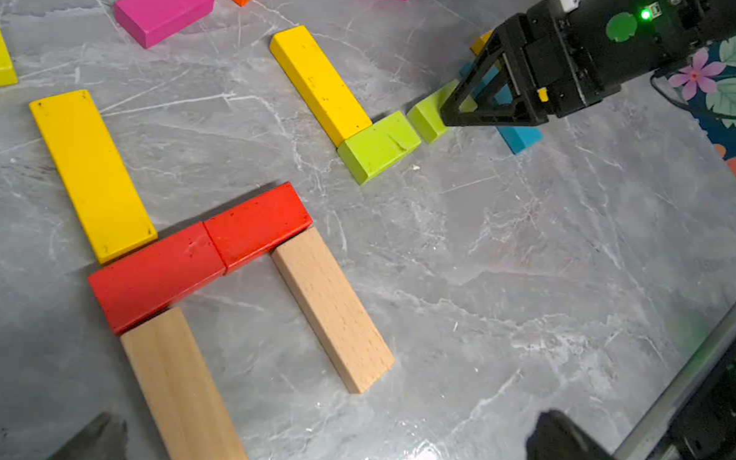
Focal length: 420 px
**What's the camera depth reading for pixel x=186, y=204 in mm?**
It's 241 millimetres away.

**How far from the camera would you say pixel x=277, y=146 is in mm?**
Looks like 280 millimetres.

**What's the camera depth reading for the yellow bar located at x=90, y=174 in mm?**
I'd estimate 209 millimetres.

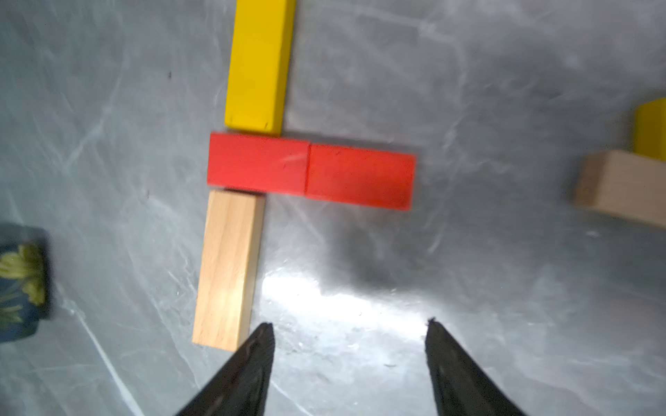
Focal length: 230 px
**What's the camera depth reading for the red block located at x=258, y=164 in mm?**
It's 136 millimetres away.

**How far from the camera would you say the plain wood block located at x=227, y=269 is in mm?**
Looks like 140 millimetres.

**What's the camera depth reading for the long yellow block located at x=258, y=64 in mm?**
I'd estimate 135 millimetres.

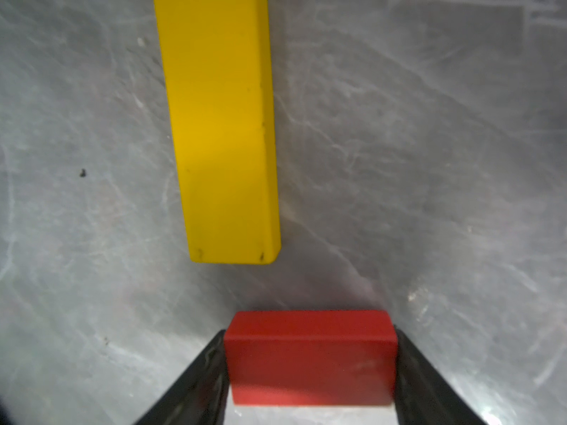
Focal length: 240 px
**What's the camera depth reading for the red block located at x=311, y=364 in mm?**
It's 83 millimetres away.

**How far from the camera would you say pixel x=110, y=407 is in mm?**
Looks like 130 millimetres.

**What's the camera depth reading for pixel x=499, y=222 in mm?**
I'd estimate 80 millimetres.

